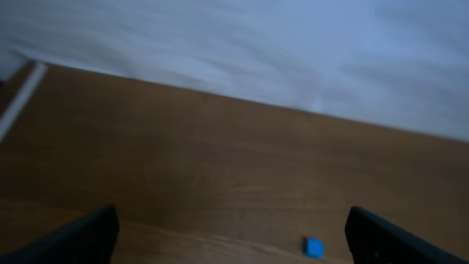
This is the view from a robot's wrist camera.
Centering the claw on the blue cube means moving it 14.3 centimeters to the right and 31.8 centimeters down.
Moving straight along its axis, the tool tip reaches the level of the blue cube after 24.1 centimeters.
